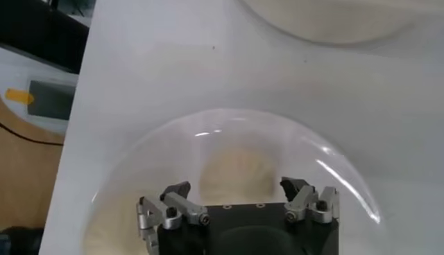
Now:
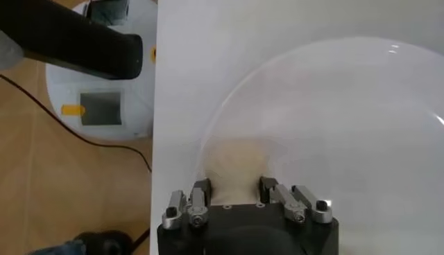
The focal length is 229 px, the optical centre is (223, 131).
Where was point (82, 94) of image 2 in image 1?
[32, 81]
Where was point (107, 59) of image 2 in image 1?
[64, 51]
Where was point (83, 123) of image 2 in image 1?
[29, 112]
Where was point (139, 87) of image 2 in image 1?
hidden
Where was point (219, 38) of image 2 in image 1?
[146, 76]
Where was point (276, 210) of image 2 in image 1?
on the gripper
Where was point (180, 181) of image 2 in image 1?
[79, 215]
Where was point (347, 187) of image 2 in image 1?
hidden
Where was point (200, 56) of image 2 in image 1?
[124, 90]
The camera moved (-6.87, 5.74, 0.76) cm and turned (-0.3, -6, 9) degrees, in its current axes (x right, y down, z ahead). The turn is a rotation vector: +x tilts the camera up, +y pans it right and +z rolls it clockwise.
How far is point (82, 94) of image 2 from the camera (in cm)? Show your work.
Same point in image 1: (32, 81)
Lens distortion: small
Corrected for the turn = (32, 81) rotated by (0.3, 6, -9) degrees = (64, 110)
Parallax in x = 64 - 82 = -18 px
Pixels from centre = 64 - 223 = -159 px
Depth = (focal length * move right - pixels from centre * move ahead) / parallax = (229 * (-6.87) - (-159) * 0.76) / (-18) = (-1573.23 - (-120.84)) / (-18) = -1452.39 / (-18) = 80.7 cm
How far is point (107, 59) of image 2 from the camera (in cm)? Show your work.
Same point in image 1: (64, 51)
Lens distortion: small
Corrected for the turn = (64, 51) rotated by (0.3, 6, -9) degrees = (87, 77)
Parallax in x = 87 - 107 = -20 px
Pixels from centre = 87 - 223 = -136 px
Depth = (focal length * move right - pixels from centre * move ahead) / parallax = (229 * (-6.87) - (-136) * 0.76) / (-20) = (-1573.23 - (-103.36)) / (-20) = -1469.87 / (-20) = 73.5 cm
